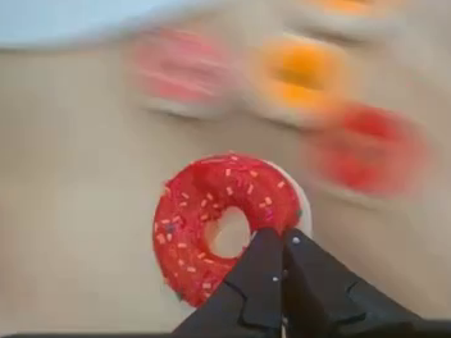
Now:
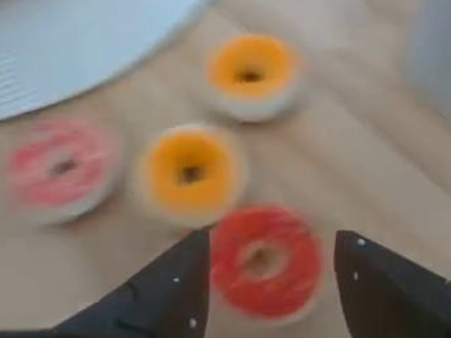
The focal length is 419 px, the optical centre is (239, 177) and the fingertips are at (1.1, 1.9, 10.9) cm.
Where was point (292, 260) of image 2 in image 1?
[389, 149]
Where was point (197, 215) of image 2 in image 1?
[309, 112]
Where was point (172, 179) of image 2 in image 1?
[285, 81]
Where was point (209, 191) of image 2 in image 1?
[317, 93]
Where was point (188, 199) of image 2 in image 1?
[302, 98]
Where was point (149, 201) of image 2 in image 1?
[266, 99]
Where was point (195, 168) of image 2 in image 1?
[304, 77]
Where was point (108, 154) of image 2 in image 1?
[224, 59]
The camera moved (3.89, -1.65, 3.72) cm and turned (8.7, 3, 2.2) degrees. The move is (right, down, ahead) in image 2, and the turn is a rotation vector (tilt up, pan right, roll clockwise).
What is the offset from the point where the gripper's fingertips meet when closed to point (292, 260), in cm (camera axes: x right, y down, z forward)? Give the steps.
Match in image 1: (389, 149)
Lens distortion: small
Corrected for the turn = (389, 149) rotated by (-8.7, -3, -2.2) degrees = (365, 207)
Parallax in x = 365 - 292 = 73 px
Pixels from centre = 365 - 239 = 126 px
Depth = (focal length × move right - pixels from centre × move ahead) / parallax = (419 × 3.89 - 126 × 3.72) / 73 = (1629.91 - 468.72) / 73 = 1161.19 / 73 = 15.9 cm
Right of the camera = (x - centre x) × depth / focal length = (292 - 239) × 15.9 / 419 = 2.0 cm
Down from the camera = (y - centre y) × depth / focal length = (260 - 177) × 15.9 / 419 = 3.1 cm
Offset = (right, down, depth) - fingertips = (2.0, 3.1, 15.9) - (1.1, 1.9, 10.9) = (0.9, 1.2, 5.0) cm
Between the fingers? no
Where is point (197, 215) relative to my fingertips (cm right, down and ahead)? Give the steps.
Match in image 1: (309, 112)
Lens distortion: small
Corrected for the turn = (309, 112) rotated by (-8.7, -3, -2.2) degrees = (285, 174)
Parallax in x = 285 - 197 = 88 px
Pixels from centre = 285 - 239 = 46 px
Depth = (focal length × move right - pixels from centre × move ahead) / parallax = (419 × 3.89 - 46 × 3.72) / 88 = (1629.91 - 171.12) / 88 = 1458.79 / 88 = 16.6 cm
Right of the camera = (x - centre x) × depth / focal length = (197 - 239) × 16.6 / 419 = -1.7 cm
Down from the camera = (y - centre y) × depth / focal length = (215 - 177) × 16.6 / 419 = 1.5 cm
Offset = (right, down, depth) - fingertips = (-1.7, 1.5, 16.6) - (1.1, 1.9, 10.9) = (-2.8, -0.4, 5.7) cm
Between the fingers? no
